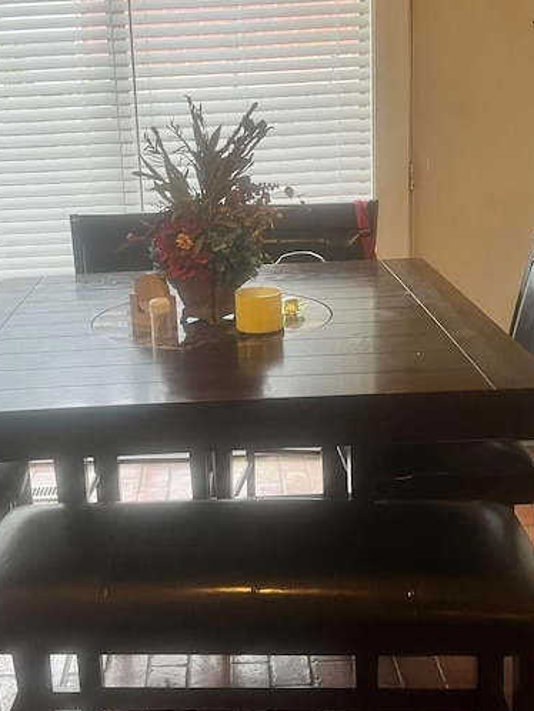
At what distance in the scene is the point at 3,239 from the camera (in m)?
3.20

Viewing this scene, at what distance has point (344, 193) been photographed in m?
3.24

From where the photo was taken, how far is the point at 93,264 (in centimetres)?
276

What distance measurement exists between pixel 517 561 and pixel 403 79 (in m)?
2.01

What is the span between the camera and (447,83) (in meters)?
3.15

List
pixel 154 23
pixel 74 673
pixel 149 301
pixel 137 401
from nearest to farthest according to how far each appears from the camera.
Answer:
1. pixel 137 401
2. pixel 149 301
3. pixel 74 673
4. pixel 154 23

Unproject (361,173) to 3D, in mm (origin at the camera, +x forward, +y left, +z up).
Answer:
(3213, -336, 648)

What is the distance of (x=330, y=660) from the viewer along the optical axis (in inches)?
89.4

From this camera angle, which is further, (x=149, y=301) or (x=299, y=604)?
(x=149, y=301)

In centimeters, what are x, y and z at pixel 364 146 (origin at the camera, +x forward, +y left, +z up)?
(318, -34, 74)

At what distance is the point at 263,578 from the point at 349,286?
983 mm

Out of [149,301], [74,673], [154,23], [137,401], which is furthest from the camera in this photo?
[154,23]

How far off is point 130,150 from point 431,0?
116 cm

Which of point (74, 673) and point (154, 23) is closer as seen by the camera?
point (74, 673)

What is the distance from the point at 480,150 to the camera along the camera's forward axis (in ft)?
10.6

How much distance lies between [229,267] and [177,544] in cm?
59

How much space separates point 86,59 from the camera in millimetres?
3063

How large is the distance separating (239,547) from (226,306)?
0.57 metres

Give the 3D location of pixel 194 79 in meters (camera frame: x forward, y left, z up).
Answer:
(3.10, 0.25, 0.96)

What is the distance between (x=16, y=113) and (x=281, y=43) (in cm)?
96

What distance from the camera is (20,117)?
3098mm

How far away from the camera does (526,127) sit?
3204 millimetres

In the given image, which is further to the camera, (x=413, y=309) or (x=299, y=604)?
(x=413, y=309)
